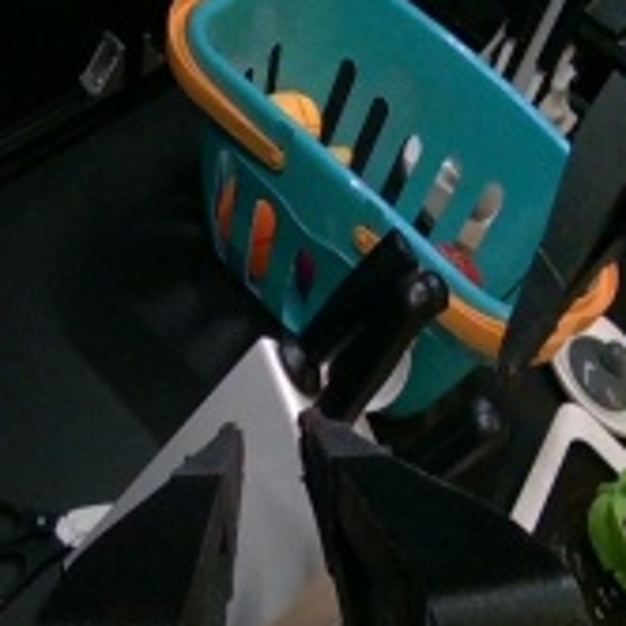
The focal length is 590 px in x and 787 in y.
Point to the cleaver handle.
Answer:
(371, 314)

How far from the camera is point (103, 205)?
390 mm

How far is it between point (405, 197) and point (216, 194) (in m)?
0.153

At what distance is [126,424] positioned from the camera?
0.317m

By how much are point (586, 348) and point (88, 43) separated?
410mm

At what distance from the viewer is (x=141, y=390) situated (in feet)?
1.085

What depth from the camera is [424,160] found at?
434 mm

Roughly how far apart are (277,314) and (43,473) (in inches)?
6.28

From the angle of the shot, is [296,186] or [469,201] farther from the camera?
[469,201]

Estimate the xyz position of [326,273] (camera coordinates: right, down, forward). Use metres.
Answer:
(0.007, -0.015, 0.316)

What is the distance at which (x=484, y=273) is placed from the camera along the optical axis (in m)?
0.418

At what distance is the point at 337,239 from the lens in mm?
297

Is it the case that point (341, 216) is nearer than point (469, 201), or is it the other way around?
point (341, 216)

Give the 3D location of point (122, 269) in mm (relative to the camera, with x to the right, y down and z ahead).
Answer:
(-121, -21, 368)

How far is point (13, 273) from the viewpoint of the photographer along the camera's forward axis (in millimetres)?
339

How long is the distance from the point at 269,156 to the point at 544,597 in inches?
9.60

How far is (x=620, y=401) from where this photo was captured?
461mm
